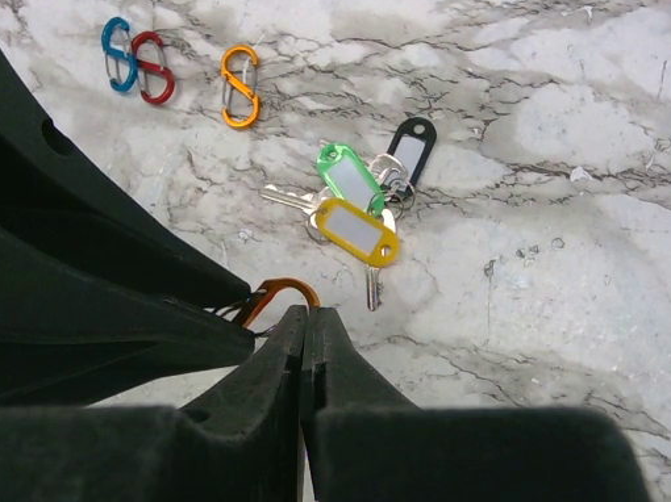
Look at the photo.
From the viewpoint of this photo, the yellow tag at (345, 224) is 0.27 m away.
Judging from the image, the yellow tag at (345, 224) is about 0.05 m long.
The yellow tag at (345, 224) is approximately 0.02 m in width.
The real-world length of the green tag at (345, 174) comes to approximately 0.05 m.
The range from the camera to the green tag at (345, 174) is 0.28 m.
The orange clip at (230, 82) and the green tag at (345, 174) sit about 0.09 m from each other.
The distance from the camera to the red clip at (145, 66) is 0.31 m.
